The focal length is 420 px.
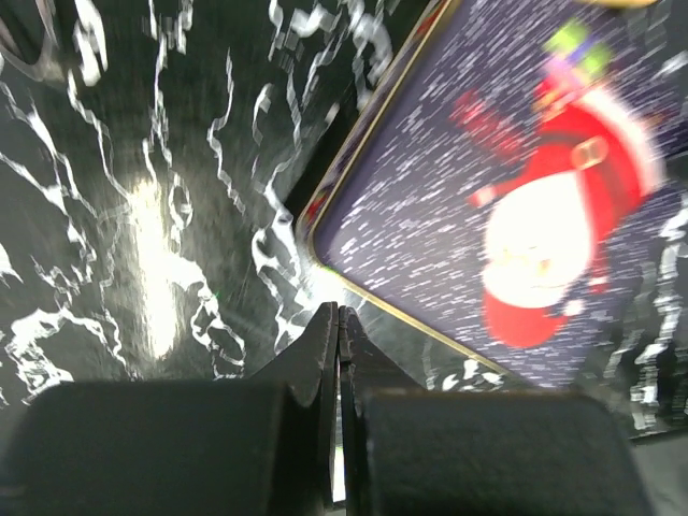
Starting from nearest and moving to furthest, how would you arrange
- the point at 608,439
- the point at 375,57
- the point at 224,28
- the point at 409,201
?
1. the point at 608,439
2. the point at 409,201
3. the point at 224,28
4. the point at 375,57

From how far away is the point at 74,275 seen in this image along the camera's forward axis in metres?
0.222

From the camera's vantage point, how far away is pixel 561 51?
0.627 feet

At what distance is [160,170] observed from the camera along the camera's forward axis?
221 millimetres

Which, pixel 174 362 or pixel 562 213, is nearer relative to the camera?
pixel 562 213

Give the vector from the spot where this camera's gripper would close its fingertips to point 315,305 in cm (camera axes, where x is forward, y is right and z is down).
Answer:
(10.9, -1.7, 0.8)

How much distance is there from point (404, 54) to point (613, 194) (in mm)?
131

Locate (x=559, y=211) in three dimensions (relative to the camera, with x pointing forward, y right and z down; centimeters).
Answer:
(20.9, 10.7, -2.5)

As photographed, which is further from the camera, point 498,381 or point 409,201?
point 498,381

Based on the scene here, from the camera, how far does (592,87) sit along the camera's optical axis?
0.199 meters

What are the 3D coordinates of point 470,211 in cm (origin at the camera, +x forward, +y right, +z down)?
(19.8, 5.9, -2.4)

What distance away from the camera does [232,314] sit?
24.7 cm

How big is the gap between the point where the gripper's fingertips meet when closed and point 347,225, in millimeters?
52

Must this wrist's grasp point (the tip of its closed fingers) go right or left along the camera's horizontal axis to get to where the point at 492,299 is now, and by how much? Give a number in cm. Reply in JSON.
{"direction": "right", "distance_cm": 7.6}

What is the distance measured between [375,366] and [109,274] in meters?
0.192

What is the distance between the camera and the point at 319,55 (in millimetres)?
227

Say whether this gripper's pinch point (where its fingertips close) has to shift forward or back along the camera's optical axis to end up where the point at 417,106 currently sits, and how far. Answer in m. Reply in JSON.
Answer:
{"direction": "forward", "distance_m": 0.033}

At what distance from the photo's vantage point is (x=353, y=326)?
0.402 ft

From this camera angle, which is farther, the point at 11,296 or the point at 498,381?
the point at 498,381

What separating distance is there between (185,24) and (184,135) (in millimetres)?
55

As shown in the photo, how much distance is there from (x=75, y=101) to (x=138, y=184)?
0.157 feet

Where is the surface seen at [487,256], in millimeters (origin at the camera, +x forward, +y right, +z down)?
(205, 69, -3)

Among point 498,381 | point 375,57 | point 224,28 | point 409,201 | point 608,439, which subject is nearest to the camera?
point 608,439

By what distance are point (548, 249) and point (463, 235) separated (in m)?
0.049

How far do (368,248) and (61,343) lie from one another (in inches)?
7.00

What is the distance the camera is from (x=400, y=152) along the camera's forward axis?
184mm

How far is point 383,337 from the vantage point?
10.9cm
